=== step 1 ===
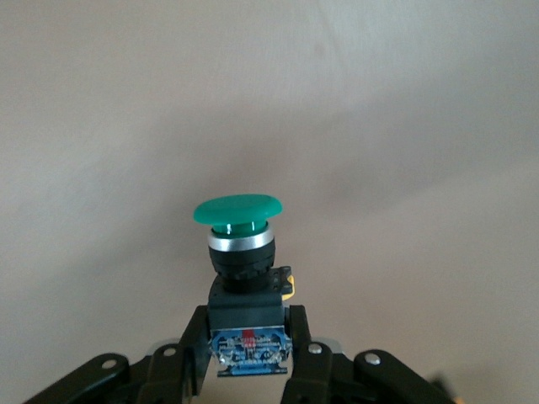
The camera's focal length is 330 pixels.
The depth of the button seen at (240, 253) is 13.8 centimeters.
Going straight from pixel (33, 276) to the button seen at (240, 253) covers 25.2 centimeters.
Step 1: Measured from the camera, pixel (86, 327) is 30.4 centimeters away.
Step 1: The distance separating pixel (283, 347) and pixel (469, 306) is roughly 22.8 centimeters.
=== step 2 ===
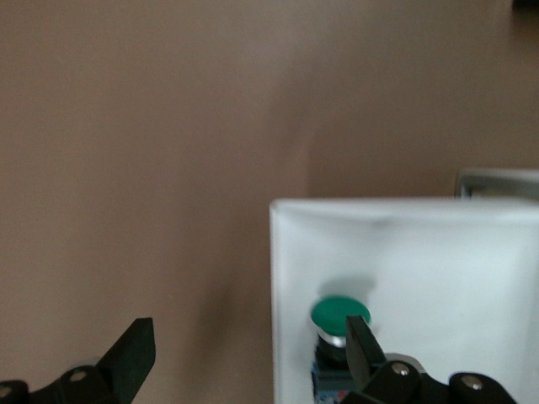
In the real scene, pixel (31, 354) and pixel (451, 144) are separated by 47.1 centimeters, point to point.
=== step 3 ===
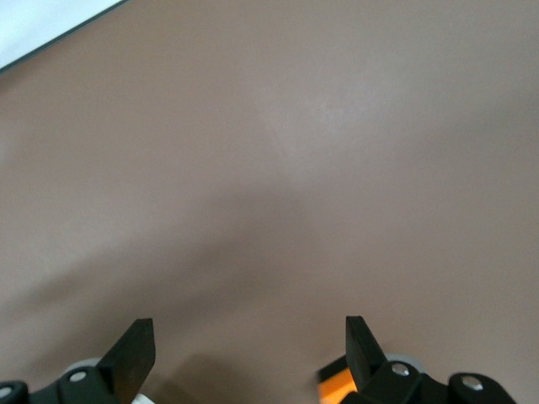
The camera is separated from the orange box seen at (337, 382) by 46.3 centimeters.
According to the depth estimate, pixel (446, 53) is 43.5 centimeters from the camera.
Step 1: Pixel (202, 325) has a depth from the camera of 13.9 centimeters.
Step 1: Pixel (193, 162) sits 25.1 centimeters from the camera.
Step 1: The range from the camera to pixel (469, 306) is 28.8 centimeters.
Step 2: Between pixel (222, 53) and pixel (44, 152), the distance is 19.2 centimeters.
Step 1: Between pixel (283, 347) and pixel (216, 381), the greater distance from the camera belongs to pixel (216, 381).
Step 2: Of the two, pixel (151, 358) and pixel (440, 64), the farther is pixel (440, 64).
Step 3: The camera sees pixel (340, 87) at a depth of 44.7 centimeters.
